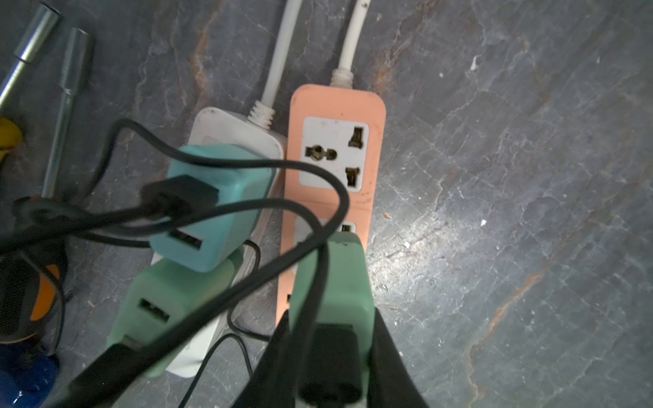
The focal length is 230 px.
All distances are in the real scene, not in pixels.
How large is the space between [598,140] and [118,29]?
30.3 cm

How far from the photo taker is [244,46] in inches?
5.39

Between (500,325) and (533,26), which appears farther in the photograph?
(500,325)

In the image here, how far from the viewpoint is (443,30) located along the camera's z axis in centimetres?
13.3

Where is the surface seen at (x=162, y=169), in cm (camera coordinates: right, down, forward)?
(-11.1, -1.8, 15.2)

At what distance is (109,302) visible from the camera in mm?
173

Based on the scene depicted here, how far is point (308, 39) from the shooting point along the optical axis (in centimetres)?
13.6

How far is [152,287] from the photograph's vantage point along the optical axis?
0.085m

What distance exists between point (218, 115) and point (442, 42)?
13.3 centimetres

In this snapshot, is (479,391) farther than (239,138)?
Yes

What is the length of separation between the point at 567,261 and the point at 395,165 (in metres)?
0.138

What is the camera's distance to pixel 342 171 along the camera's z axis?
0.119 meters

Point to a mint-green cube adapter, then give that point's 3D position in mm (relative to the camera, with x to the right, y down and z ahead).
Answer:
(169, 304), at (-60, 37, 85)

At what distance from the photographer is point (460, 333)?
0.560 feet

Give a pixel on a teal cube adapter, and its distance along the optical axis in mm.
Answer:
(222, 197), 77 mm

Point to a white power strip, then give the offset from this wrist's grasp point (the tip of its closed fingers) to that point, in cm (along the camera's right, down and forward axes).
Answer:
[232, 130], offset (-5.0, -8.3, 2.1)

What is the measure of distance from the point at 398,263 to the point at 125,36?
0.719ft

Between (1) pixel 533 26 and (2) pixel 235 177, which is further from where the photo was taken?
(1) pixel 533 26

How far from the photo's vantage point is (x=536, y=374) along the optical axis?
0.176 m

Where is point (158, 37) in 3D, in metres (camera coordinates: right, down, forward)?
(-0.103, -0.091, 0.137)
